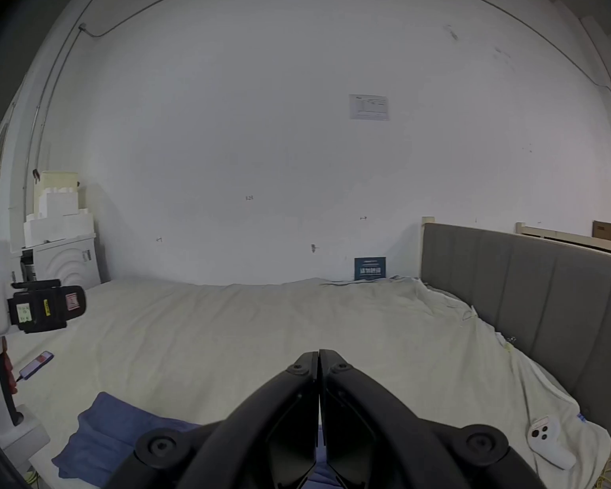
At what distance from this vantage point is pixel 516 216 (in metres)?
1.083

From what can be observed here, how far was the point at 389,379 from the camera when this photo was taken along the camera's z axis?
39.8 cm

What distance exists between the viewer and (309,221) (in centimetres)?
118.9

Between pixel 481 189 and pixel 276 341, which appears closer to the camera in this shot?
pixel 276 341

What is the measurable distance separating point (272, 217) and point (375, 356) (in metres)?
0.897

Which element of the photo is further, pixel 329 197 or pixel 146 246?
pixel 146 246

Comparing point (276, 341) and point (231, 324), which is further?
point (231, 324)

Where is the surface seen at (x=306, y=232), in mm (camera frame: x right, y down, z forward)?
(3, -64, 1198)

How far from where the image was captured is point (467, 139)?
1.050 metres

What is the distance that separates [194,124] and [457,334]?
1617 mm

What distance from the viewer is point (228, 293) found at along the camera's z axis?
1.032 meters

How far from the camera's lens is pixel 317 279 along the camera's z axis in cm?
120.7

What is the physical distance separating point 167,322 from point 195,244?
0.640m

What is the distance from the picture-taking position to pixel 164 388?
1.238 ft

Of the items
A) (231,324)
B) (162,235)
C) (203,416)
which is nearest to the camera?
(203,416)

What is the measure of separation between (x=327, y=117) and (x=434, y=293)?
1033 mm

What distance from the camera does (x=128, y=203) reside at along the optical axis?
1.244 metres

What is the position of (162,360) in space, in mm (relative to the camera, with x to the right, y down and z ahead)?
(-389, 302, 472)

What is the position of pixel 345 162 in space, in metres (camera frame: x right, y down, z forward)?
(0.206, -0.436, 1.136)

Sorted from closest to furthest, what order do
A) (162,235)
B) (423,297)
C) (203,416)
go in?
1. (203,416)
2. (423,297)
3. (162,235)

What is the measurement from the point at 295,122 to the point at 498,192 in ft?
4.424

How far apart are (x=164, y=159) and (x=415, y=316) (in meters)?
1.567

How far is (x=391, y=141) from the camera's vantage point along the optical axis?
1099 millimetres
